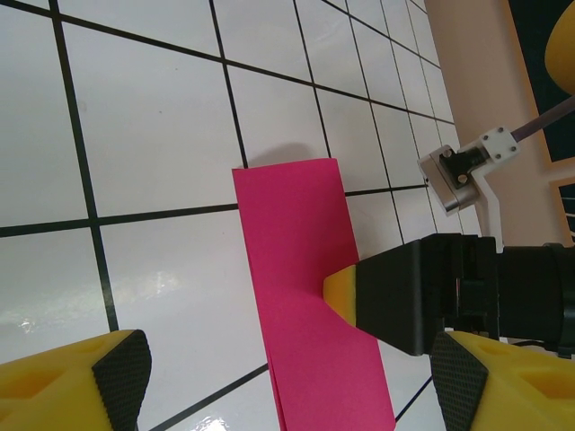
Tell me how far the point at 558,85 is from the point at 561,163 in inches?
4.89

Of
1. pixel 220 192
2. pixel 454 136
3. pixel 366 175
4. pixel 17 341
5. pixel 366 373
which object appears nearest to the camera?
pixel 17 341

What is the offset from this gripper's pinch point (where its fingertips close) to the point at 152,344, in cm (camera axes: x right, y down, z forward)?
(-6.5, 2.7, 7.6)

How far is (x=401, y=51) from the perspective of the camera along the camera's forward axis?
48.8 centimetres

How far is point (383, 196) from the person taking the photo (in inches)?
14.43

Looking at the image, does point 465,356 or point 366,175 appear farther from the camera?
point 366,175

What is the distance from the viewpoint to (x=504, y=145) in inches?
8.80

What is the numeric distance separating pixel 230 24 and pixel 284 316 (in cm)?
20.7

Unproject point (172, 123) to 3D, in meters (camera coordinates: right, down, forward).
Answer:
(-0.064, -0.054, 0.202)

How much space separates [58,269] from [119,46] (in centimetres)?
12.0

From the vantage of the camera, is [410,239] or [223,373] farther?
[410,239]

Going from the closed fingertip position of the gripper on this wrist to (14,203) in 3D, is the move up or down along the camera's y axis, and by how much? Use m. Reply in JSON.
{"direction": "up", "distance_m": 0.040}

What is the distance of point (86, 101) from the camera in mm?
169

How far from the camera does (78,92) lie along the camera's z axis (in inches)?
6.59

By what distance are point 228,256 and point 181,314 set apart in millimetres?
44

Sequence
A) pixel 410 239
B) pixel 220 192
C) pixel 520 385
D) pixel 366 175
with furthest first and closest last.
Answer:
1. pixel 410 239
2. pixel 366 175
3. pixel 220 192
4. pixel 520 385

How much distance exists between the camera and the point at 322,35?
0.34 m

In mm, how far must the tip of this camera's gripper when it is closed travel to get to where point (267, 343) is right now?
134

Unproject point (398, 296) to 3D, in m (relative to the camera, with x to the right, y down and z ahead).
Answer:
(0.060, 0.042, 0.190)

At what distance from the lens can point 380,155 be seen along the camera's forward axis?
37.9 centimetres

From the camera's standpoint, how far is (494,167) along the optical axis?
0.739 ft

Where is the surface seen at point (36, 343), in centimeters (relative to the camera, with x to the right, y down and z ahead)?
(-9.8, 4.9, 13.8)

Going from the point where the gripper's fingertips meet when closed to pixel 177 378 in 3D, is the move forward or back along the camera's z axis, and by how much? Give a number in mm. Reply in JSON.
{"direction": "forward", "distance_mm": 81}

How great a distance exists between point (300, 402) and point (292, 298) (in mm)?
67

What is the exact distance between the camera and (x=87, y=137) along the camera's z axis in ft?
0.55

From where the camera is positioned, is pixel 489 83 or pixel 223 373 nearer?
pixel 223 373

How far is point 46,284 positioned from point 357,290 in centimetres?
15.6
